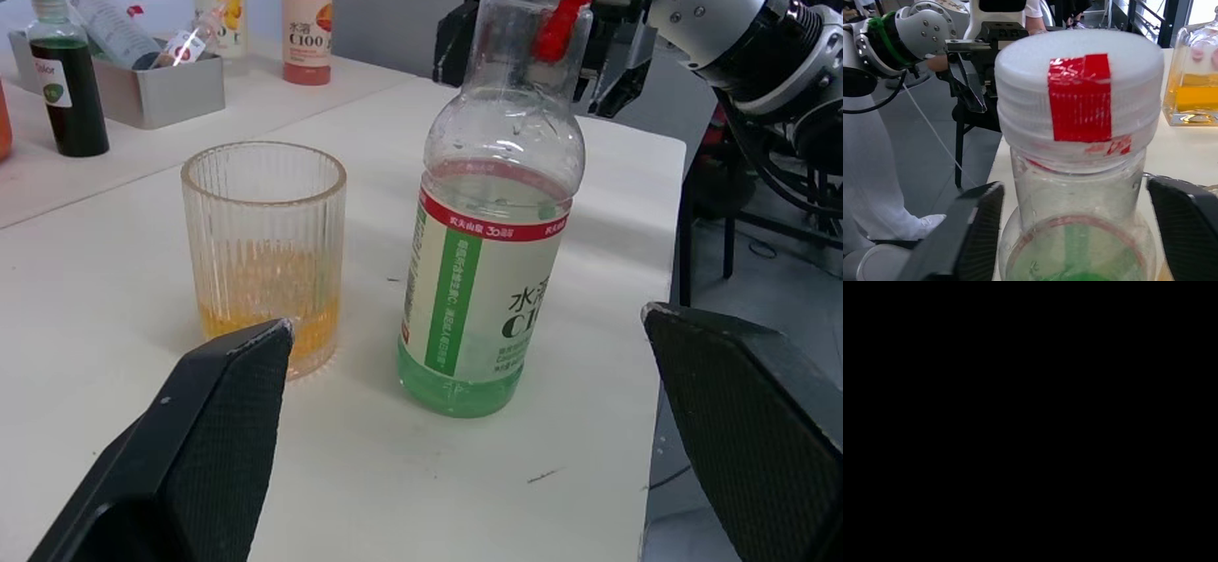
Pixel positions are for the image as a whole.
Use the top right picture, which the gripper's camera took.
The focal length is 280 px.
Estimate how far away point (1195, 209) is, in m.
0.07
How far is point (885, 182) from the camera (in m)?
0.88
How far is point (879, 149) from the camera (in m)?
0.82
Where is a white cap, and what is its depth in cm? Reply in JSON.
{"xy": [1078, 78], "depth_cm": 5.5}
